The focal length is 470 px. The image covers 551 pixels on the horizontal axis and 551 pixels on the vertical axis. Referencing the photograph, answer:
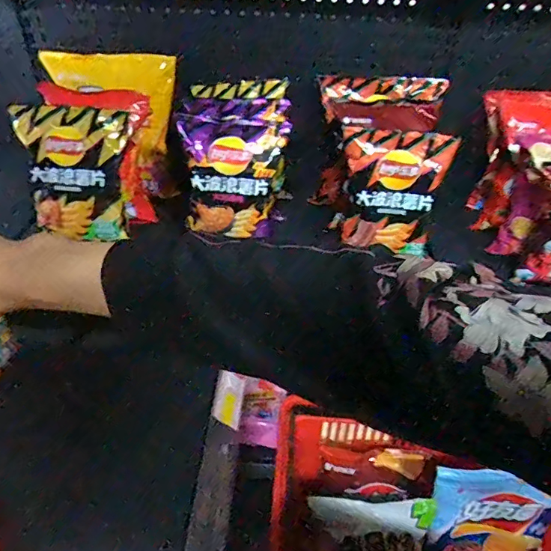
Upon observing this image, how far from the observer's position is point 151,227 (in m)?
0.823

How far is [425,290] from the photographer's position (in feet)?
0.855

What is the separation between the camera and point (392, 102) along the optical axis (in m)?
0.739

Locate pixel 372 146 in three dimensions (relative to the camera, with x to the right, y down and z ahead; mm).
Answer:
(138, -184, 676)

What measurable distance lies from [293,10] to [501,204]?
47.2 centimetres

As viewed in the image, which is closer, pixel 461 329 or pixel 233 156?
pixel 461 329

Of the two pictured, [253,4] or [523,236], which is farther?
[253,4]

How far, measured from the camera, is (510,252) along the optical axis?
73.0 centimetres

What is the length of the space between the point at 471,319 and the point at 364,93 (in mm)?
642

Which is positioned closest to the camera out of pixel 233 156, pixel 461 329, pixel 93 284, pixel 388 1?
pixel 461 329

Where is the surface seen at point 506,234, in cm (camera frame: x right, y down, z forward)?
(35.6, -6.3, 72.9)

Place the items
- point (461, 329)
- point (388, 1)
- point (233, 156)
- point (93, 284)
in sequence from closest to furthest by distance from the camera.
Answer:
point (461, 329)
point (93, 284)
point (233, 156)
point (388, 1)

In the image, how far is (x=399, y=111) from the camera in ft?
2.389

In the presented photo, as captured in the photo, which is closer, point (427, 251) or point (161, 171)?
point (427, 251)

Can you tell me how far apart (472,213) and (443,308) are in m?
0.649

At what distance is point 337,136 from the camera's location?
0.686 metres

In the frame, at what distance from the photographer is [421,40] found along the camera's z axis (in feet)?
2.753

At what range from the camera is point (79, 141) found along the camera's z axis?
67.4 centimetres

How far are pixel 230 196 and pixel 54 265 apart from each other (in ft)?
1.323

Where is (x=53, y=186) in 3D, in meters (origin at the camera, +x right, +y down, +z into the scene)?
(-0.325, -0.131, 0.692)

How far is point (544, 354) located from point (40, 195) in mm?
692

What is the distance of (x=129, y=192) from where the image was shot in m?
0.771

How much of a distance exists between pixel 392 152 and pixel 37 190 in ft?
1.701
